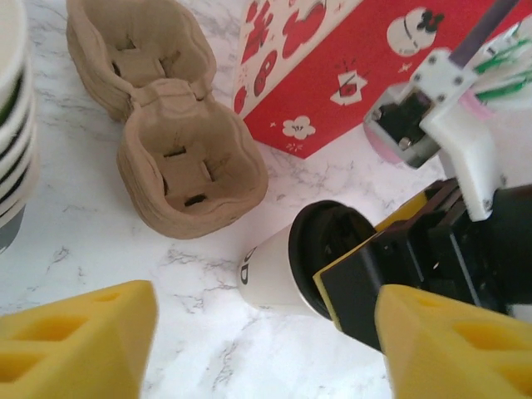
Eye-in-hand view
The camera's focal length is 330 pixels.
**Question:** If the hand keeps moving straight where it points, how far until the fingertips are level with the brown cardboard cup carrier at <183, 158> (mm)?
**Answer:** Approximately 198 millimeters.

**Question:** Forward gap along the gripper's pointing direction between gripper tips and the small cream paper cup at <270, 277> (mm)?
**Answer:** Approximately 120 millimeters.

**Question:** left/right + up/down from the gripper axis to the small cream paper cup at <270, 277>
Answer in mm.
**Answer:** Right by 1 millimeter; down by 104 millimeters.

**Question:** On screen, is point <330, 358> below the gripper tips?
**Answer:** Yes.

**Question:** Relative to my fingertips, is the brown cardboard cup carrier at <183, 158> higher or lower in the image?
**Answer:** The brown cardboard cup carrier at <183, 158> is higher in the image.

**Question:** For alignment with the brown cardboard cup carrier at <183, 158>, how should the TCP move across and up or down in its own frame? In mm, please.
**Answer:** Left by 77 millimeters; down by 39 millimeters.

